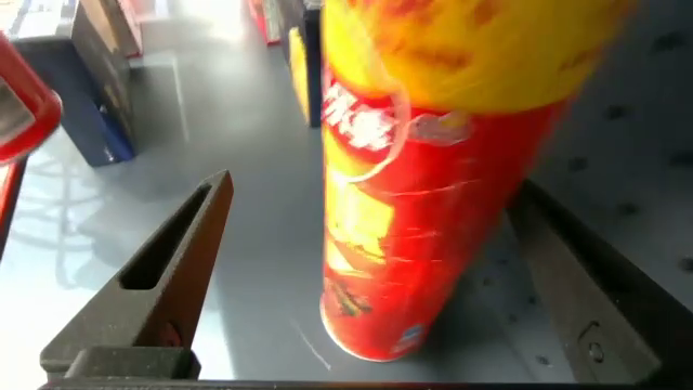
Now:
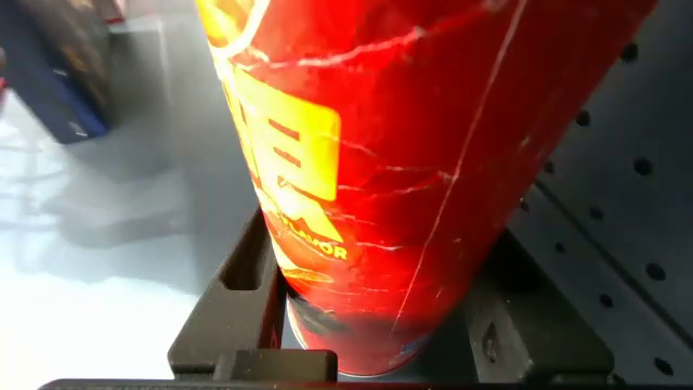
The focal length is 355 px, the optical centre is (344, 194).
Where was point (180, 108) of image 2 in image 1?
[197, 138]
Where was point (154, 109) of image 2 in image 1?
[173, 138]
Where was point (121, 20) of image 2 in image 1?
[139, 55]
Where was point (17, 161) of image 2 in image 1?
[54, 187]
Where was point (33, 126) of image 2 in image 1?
[64, 152]
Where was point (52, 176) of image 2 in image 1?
[87, 200]
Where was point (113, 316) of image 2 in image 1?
hidden
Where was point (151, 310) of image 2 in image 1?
hidden
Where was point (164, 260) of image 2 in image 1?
hidden
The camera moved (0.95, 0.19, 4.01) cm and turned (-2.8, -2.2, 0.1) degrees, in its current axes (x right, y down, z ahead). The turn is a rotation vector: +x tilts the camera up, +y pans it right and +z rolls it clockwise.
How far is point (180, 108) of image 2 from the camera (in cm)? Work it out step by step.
Match in image 1: (197, 138)
Lens distortion: small
With the camera's turn undone = (197, 138) rotated by (2.8, 2.2, -0.1) degrees = (211, 121)
Disparity in x = 211 - 180 = 31 px
Pixels from centre = 211 - 344 = -133 px
Depth = (focal length · move right - pixels from centre · move ahead) / disparity = (355 · 0.95 - (-133) · 4.01) / 31 = (337.25 - (-533.33)) / 31 = 870.58 / 31 = 28.1 cm
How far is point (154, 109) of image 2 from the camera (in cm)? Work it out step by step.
Match in image 1: (173, 138)
Lens distortion: small
With the camera's turn undone = (173, 138) rotated by (2.8, 2.2, -0.1) degrees = (188, 121)
Disparity in x = 188 - 154 = 34 px
Pixels from centre = 188 - 344 = -156 px
Depth = (focal length · move right - pixels from centre · move ahead) / disparity = (355 · 0.95 - (-156) · 4.01) / 34 = (337.25 - (-625.56)) / 34 = 962.81 / 34 = 28.3 cm
